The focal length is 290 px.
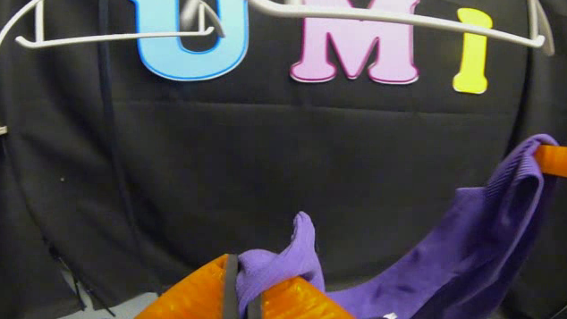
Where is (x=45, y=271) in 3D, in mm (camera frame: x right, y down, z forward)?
(-847, 528, 717)

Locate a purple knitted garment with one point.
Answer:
[454,253]

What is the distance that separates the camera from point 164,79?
62.4cm

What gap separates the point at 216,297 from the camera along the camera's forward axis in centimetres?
9.9

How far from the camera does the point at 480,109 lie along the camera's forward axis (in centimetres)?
77.5

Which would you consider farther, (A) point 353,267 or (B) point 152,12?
(A) point 353,267

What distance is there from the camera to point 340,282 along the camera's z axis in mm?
1065

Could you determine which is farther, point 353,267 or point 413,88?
point 353,267

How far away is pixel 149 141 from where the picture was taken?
0.696m

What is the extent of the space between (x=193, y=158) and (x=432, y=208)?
2.747 feet

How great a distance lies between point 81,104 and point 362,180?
0.846 m

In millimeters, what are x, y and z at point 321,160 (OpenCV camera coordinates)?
(104, 4, 772)

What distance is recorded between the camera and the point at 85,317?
811mm

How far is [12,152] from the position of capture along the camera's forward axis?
23.62 inches

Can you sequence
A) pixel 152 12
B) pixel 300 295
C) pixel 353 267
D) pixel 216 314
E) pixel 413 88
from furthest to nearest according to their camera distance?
1. pixel 353 267
2. pixel 413 88
3. pixel 152 12
4. pixel 300 295
5. pixel 216 314

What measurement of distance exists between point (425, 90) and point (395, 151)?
0.702 ft

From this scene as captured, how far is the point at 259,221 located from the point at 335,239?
27.7cm

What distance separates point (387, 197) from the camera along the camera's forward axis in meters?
0.867
